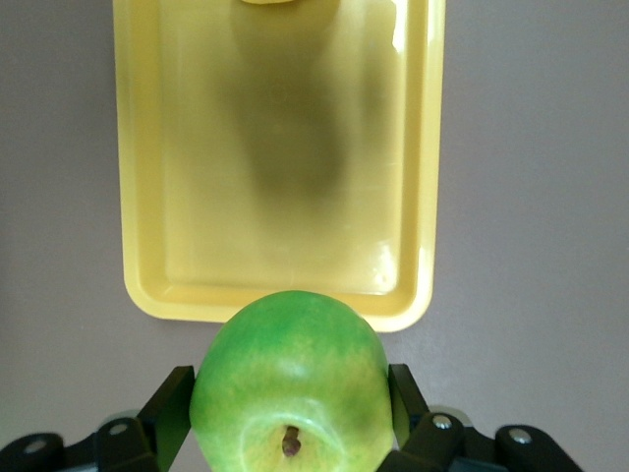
> Give the 3D distance separating the spot at <173, 204> and the spot at <548, 97>.
[a] 13 inches
[b] 6 inches
a
> Looking at this photo, what's the depth of the spot at <46, 287>?
[a] 15 inches
[b] 10 inches
[c] 7 inches
[d] 22 inches
a
> How far is the spot at <342, 219> away from the spot at <137, 311>?
[a] 19 inches
[b] 13 inches
[c] 9 inches
c
> How much distance lies between the spot at <46, 287> and the spot at <486, 56>, point to point?
[a] 4 inches
[b] 11 inches
[c] 18 inches
[d] 6 inches
c
